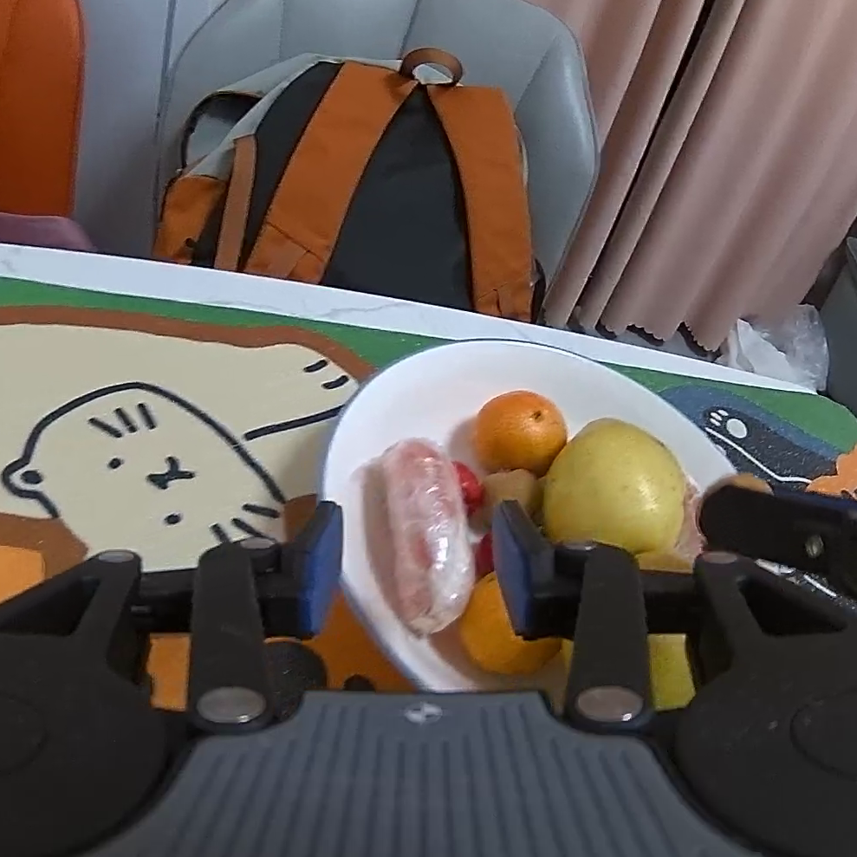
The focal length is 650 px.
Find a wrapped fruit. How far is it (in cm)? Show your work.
Pixel: (427, 535)
Edge pixels: (388, 543), (469, 529)
Size in pixels = sqrt((469 - 388)^2 + (543 - 529)^2) = 82 px
Real size ≈ 2.9 cm
Depth = focal length * real size / size in pixels = 650 * 2.9 / 82 = 23.0 cm
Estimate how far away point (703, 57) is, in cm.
130.7
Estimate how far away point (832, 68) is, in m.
1.32
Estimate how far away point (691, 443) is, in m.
0.31
